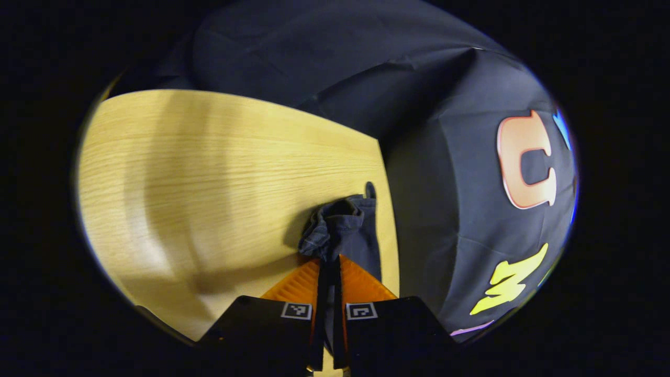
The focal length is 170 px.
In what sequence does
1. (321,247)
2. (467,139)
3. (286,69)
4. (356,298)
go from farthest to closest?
(286,69) → (467,139) → (321,247) → (356,298)

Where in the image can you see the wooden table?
[210, 173]

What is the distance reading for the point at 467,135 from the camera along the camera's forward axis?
282 mm

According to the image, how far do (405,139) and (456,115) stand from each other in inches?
6.25

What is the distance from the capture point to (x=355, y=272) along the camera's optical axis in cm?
11.5

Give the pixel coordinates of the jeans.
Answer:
[343, 230]

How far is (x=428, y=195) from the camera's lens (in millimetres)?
373

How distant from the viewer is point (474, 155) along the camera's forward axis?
0.28 meters

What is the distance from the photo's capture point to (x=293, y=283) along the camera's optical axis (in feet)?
0.31

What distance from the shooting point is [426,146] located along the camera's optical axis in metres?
0.35

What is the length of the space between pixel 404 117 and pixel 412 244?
39.8 cm

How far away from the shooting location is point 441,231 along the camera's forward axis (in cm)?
36.6

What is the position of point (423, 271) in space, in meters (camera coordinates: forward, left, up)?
(0.415, -0.274, -0.276)

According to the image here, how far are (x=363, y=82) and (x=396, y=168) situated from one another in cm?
29.9

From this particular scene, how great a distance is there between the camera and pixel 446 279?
14.61 inches

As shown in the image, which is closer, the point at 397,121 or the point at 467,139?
the point at 467,139

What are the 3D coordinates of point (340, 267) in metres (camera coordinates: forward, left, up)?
(0.123, -0.004, -0.068)

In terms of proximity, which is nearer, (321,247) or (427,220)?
(321,247)

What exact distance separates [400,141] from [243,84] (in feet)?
1.77
